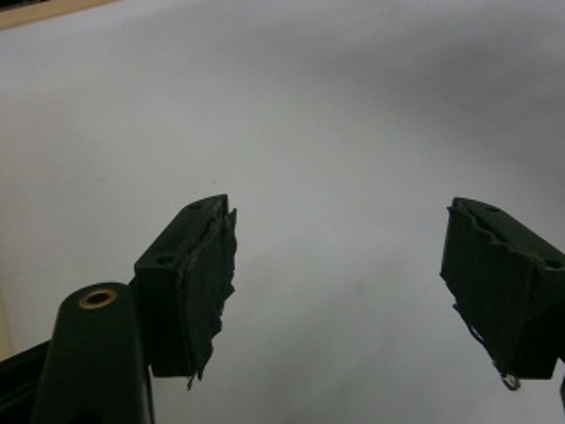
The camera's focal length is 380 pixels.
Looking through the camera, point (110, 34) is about 33.3 cm away.
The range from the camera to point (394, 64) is 29.1 cm.
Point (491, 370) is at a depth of 14.8 cm.
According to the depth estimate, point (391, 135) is 24.0 cm from the camera.
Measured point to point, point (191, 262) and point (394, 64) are 27.1 cm apart.
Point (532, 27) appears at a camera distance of 32.3 cm.
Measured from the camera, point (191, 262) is 7.5 cm away.
